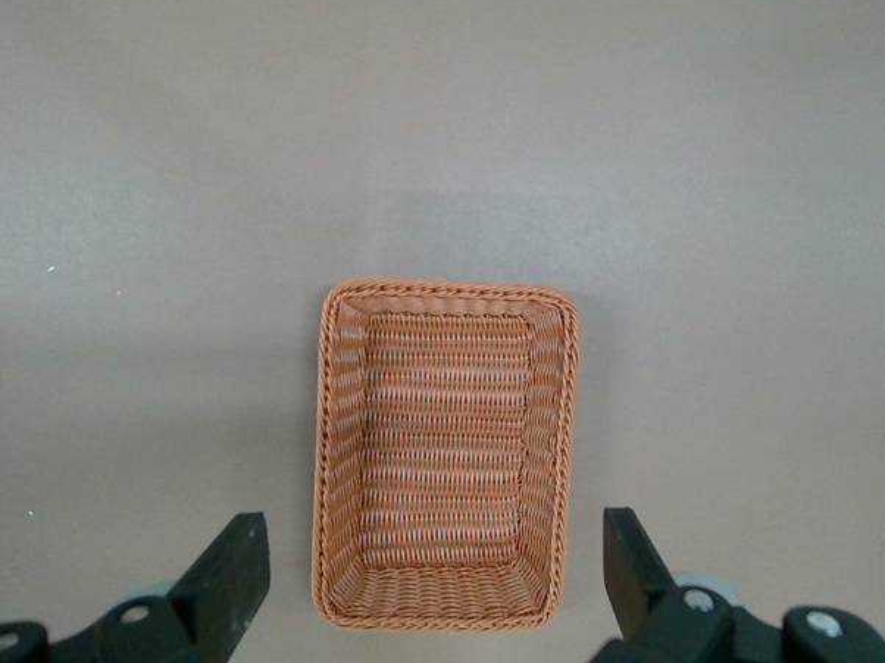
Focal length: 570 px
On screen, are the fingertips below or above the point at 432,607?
Above.

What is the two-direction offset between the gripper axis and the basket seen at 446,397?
0.014 meters left / 0.080 meters down.

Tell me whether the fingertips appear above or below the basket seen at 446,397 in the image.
Below.

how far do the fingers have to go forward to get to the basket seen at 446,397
0.430 meters.

